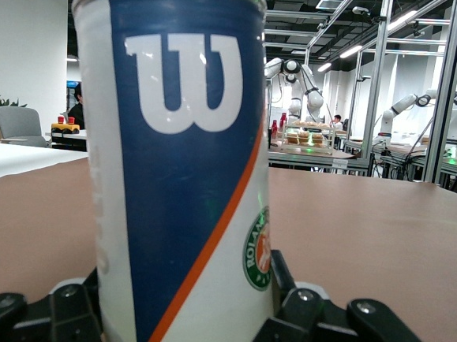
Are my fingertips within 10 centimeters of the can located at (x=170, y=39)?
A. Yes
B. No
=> B.
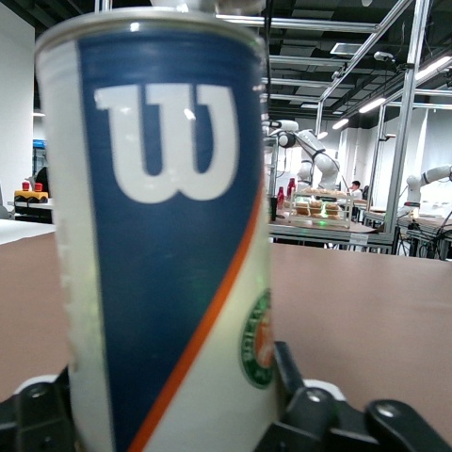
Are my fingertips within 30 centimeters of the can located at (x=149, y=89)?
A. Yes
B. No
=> A.
